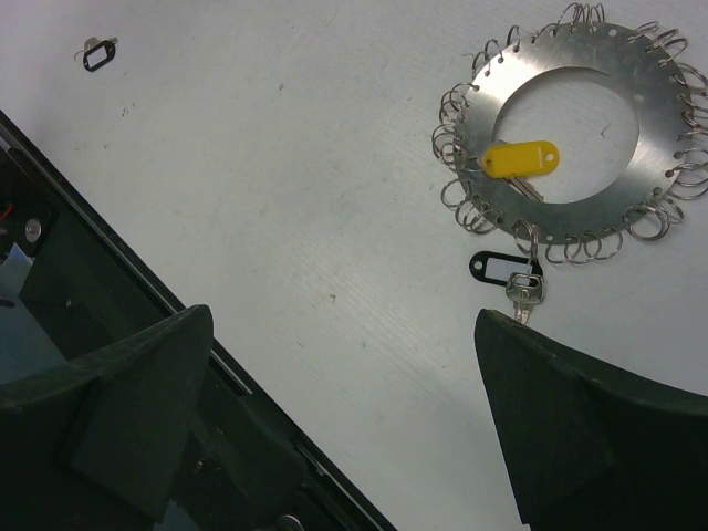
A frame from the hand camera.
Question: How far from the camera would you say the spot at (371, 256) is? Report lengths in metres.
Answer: 0.342 metres

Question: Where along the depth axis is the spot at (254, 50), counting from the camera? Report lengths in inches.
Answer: 15.6 inches

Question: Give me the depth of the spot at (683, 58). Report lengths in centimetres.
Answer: 26.2 centimetres

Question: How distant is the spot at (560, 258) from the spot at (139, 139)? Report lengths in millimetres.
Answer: 416 millimetres

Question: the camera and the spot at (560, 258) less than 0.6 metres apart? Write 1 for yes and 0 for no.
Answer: 1

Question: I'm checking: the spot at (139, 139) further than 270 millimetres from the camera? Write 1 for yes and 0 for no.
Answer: 1

